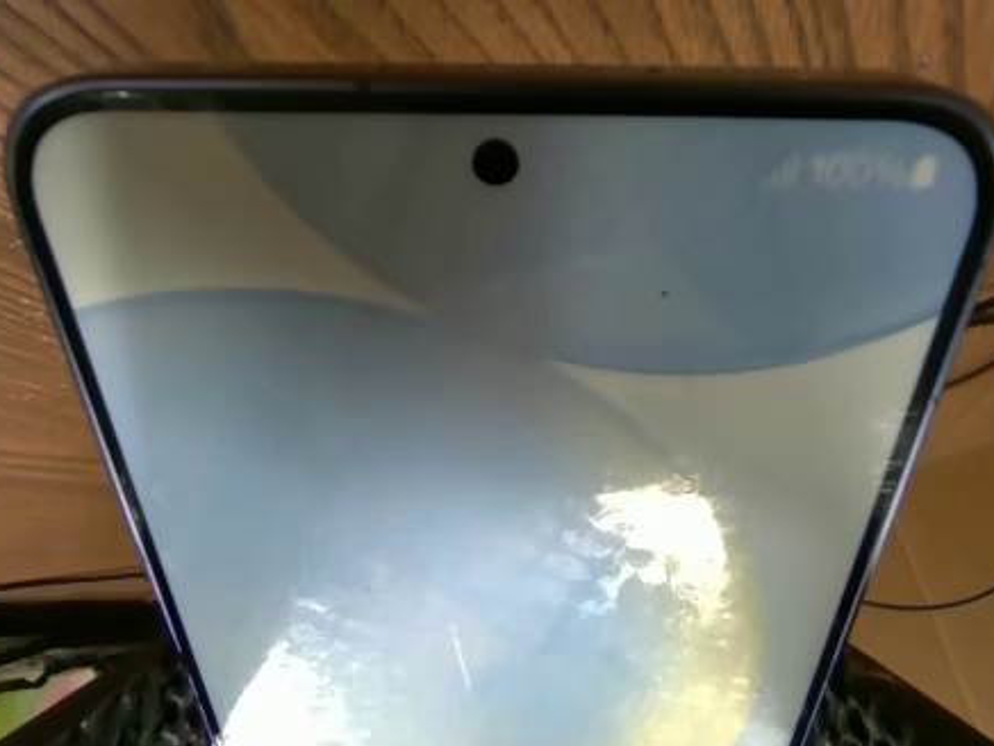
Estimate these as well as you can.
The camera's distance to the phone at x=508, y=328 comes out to 6.2 centimetres.
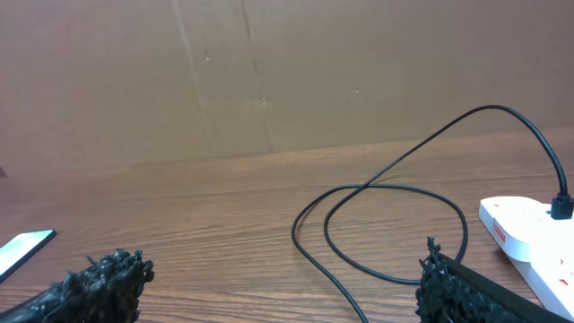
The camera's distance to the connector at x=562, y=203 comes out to 25.5 centimetres.
